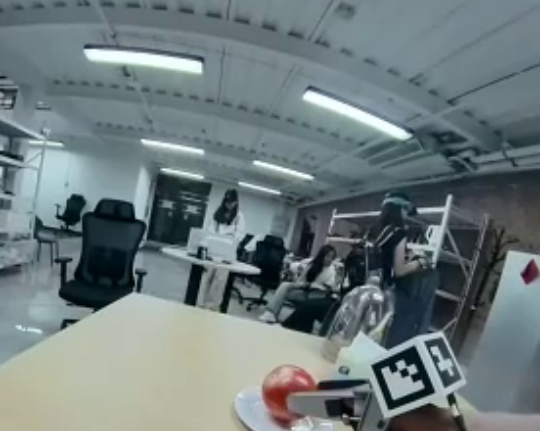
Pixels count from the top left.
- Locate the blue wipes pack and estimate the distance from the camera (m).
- Can't see any blue wipes pack.
